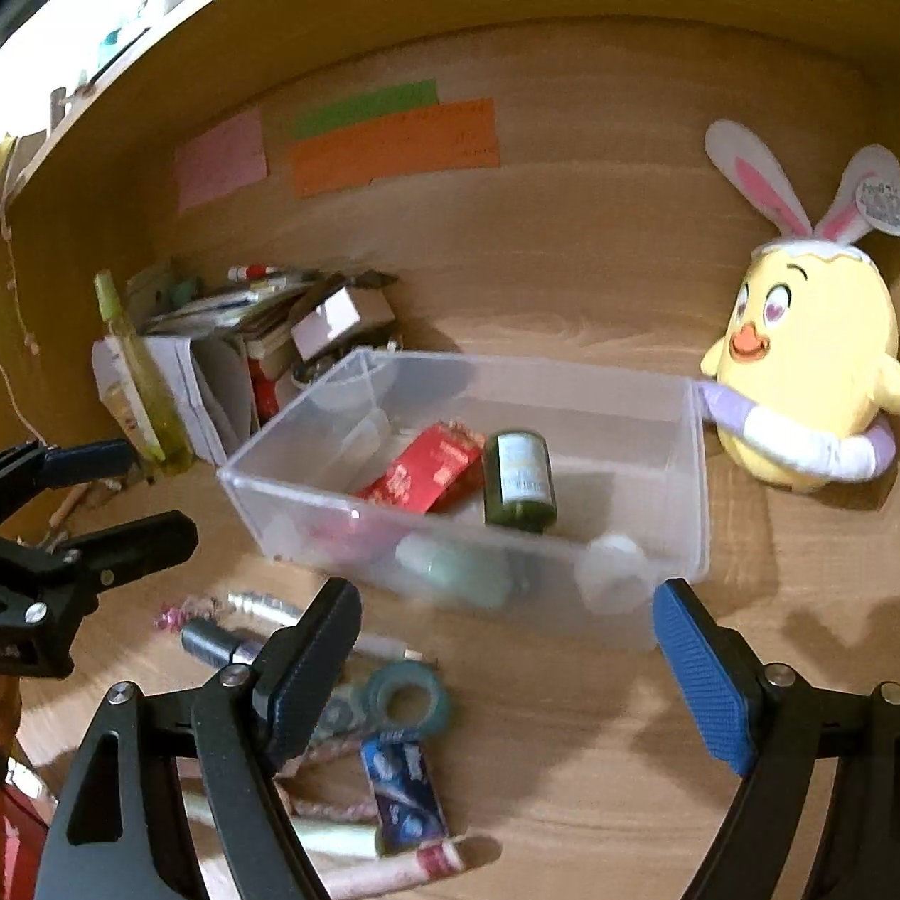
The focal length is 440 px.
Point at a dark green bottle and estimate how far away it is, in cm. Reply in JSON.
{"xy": [517, 466], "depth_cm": 24.6}
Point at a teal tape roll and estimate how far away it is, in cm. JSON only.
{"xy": [399, 675], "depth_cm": 18.6}
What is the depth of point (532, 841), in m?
0.134
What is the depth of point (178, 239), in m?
0.375
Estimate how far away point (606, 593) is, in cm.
17.8
